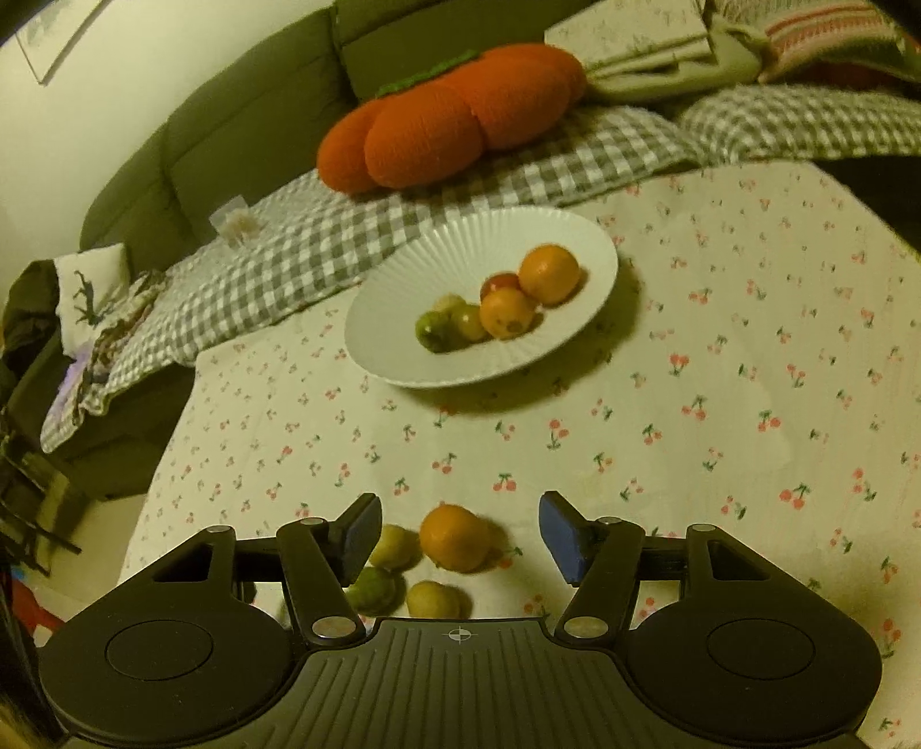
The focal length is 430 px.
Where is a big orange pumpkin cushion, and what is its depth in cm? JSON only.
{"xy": [423, 133], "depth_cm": 36.6}
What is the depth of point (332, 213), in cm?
48.3
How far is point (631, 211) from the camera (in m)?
0.344
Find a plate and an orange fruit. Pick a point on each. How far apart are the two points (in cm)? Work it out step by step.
Plate: at (455, 256), depth ~ 36.9 cm
Orange fruit: at (548, 274), depth ~ 27.1 cm
Offset in the image plane ~ 7.7 cm
Depth offset = 36.9 - 27.1 = 9.8 cm
Distance = sqrt(offset in the image plane**2 + depth offset**2) = sqrt(7.7**2 + 9.8**2) = 12.5 cm
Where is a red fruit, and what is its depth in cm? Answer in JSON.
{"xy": [503, 279], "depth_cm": 29.8}
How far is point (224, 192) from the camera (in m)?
0.883
